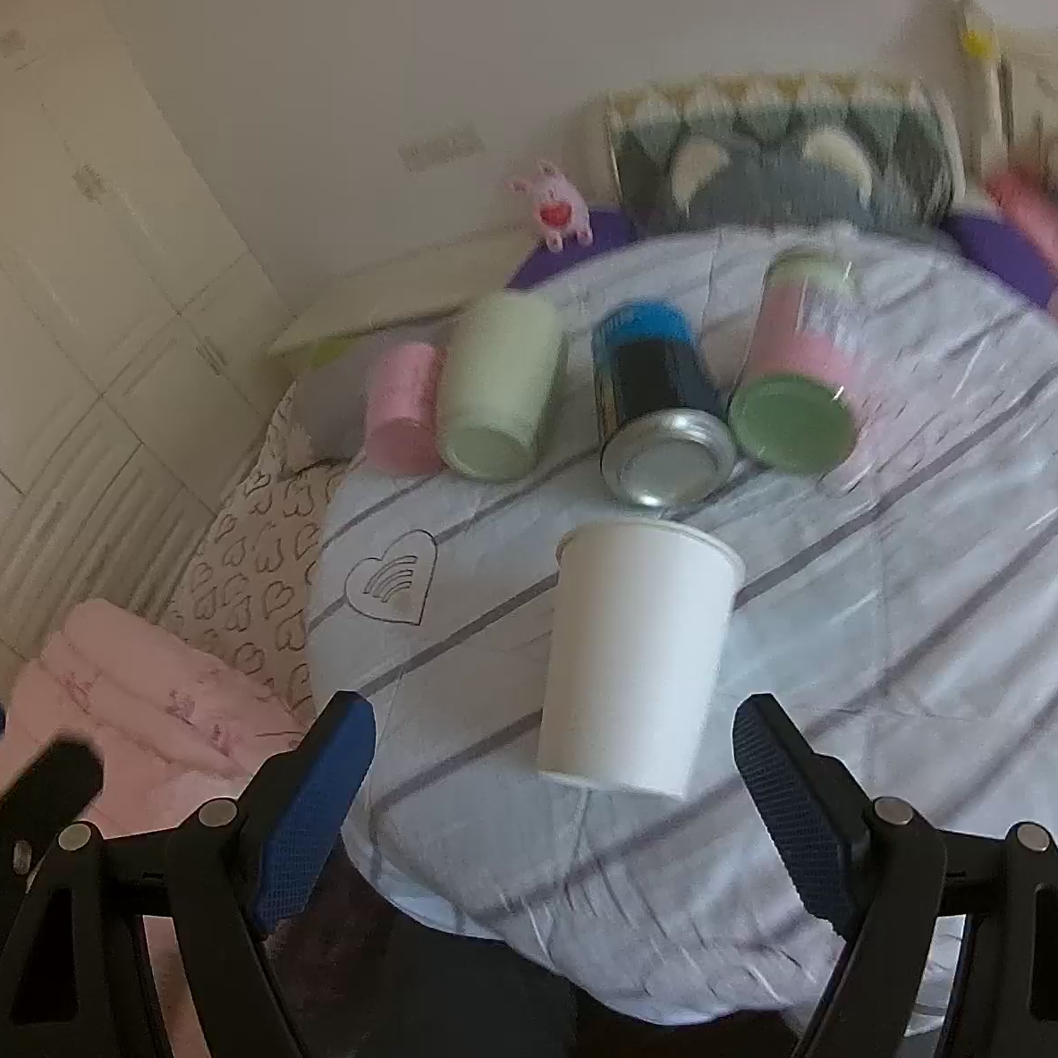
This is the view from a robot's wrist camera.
Which way should the camera pan to push the striped cloth located at (961, 613) out of the frame as quickly as possible: left or right? Answer: Left
If you ran a tape measure from the lens to each object, which of the white paper cup located at (643, 592) or the pink cup located at (400, 422) would give the larger reading? Answer: The pink cup
Does the pink cup located at (400, 422) fail to be farther from the camera than the white paper cup located at (643, 592)? Answer: No
On a mirror-reversed display of this view, which side of the pink cup located at (400, 422) would the white paper cup located at (643, 592) show up on, left or right? Answer: Left
Suppose someone exchanges the positions of the pink cup located at (400, 422) and the white paper cup located at (643, 592); where would the white paper cup located at (643, 592) sit relative to the pink cup located at (400, 422) in the photo, left or right? Answer: Left
